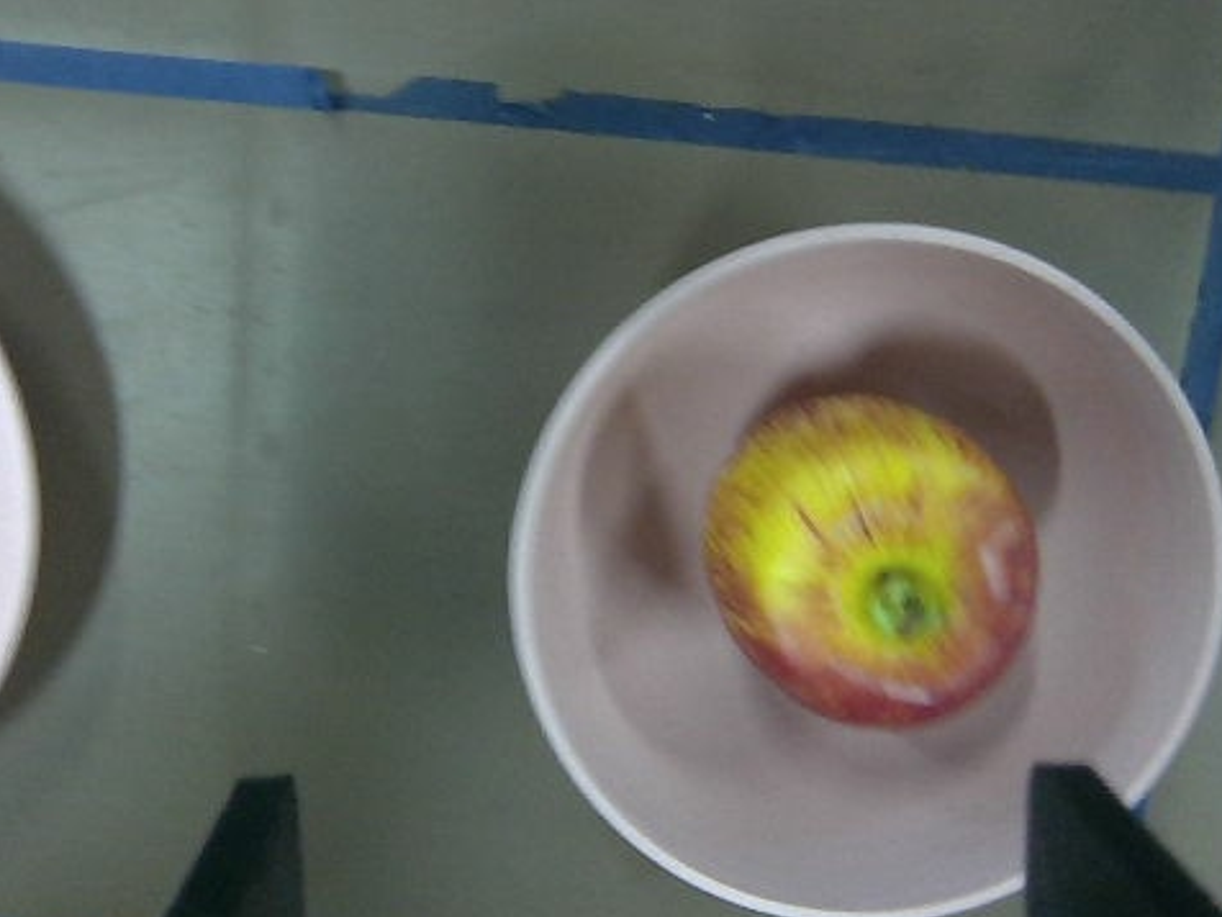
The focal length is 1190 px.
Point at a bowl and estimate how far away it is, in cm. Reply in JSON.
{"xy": [797, 815], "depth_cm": 28.8}
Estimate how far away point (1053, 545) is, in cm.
29.8
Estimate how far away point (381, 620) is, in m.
0.319
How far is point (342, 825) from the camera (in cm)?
32.9
